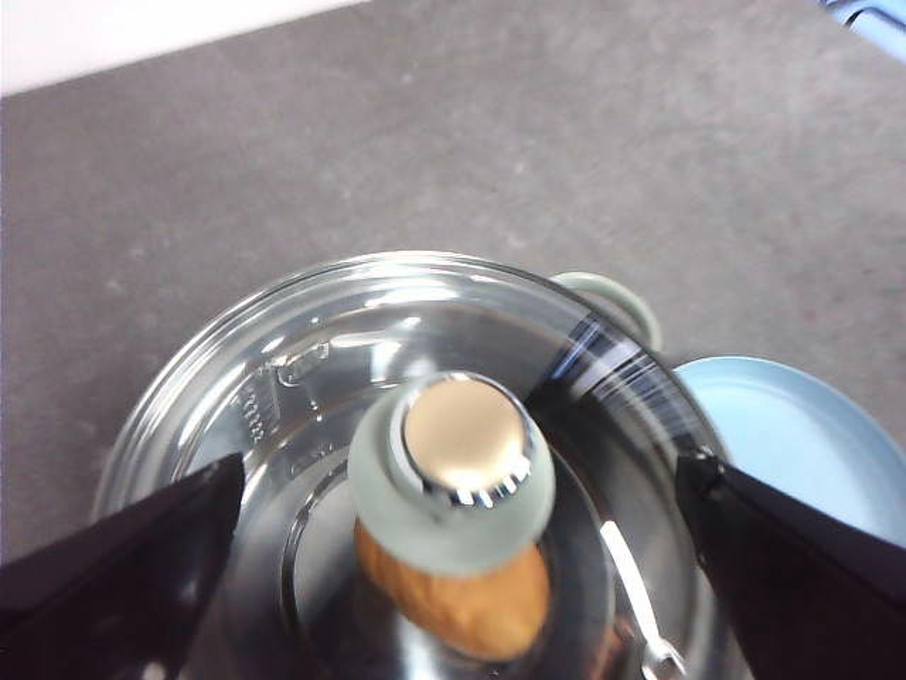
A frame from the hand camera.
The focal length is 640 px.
- To get my fingers lined up with the lid at (x=278, y=381), which way and how far do I move sideways?
- left by 82mm
- Give the along-axis distance from the fingertip plane to the lid at (x=278, y=381).
- 146mm
